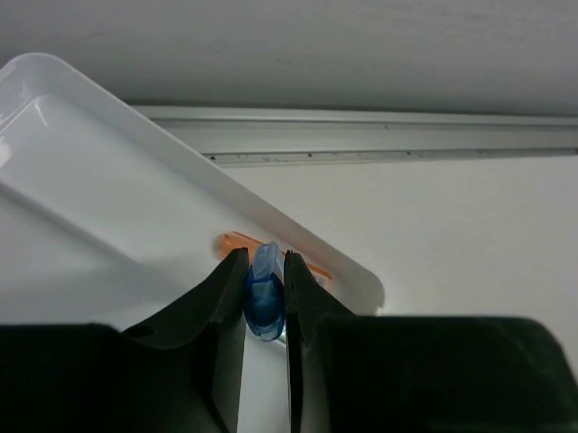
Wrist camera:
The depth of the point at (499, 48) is 32.9 cm.
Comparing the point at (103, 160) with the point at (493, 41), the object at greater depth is the point at (493, 41).
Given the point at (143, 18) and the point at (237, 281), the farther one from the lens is the point at (143, 18).
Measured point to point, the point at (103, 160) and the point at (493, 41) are 31.5 cm apart.
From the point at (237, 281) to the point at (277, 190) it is 19.4 cm.
